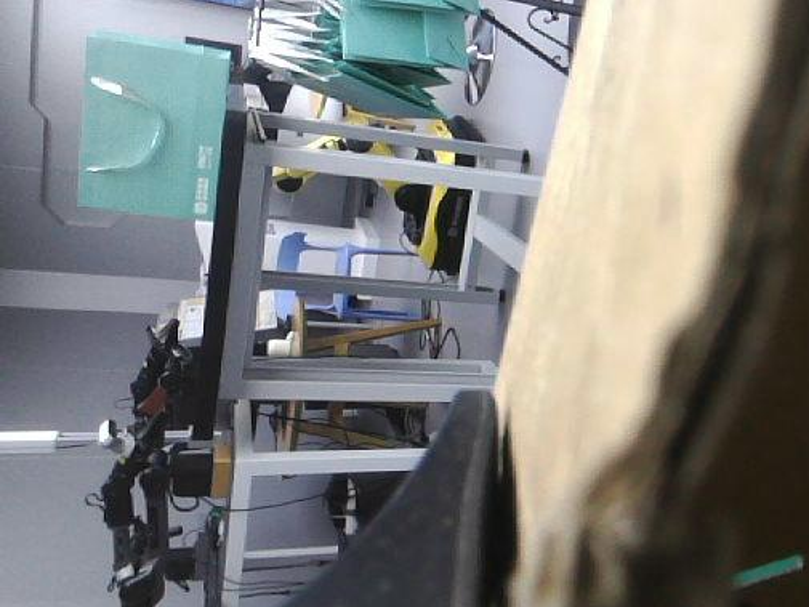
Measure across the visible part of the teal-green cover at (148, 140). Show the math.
Actual size ≈ 49.6 cm
Edges: (140, 214), (160, 40)
Size in the image = sqrt((160 - 140)^2 + (214 - 40)^2) = 175 px
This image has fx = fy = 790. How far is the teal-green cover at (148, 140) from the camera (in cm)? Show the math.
Distance from the camera = focal length * actual size / size in the image = 790 * 49.6 / 175 = 223.9 cm
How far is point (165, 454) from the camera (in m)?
2.171
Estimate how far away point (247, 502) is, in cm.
219.8
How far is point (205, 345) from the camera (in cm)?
205.5
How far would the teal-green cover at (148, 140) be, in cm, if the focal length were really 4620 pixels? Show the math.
Distance from the camera = focal length * actual size / size in the image = 4620 * 49.6 / 175 = 1309.4 cm
